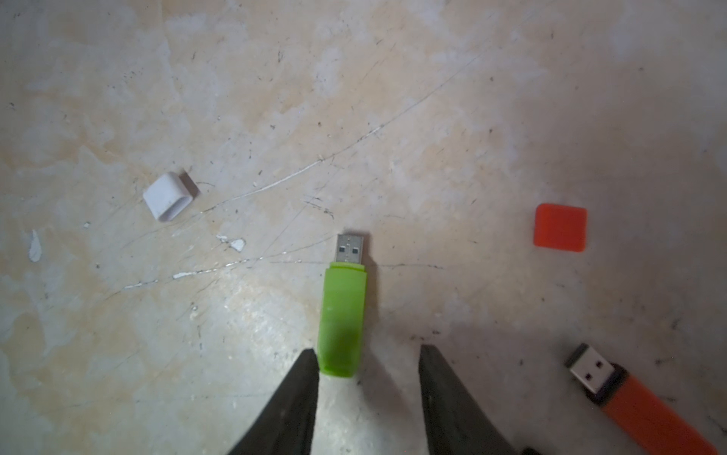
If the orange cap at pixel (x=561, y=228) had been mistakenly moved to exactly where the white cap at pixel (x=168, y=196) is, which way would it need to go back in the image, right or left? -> right
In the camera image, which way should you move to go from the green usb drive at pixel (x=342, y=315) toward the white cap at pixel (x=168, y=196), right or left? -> left
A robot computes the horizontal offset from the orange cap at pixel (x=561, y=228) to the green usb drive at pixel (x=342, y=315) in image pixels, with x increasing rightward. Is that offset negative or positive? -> negative
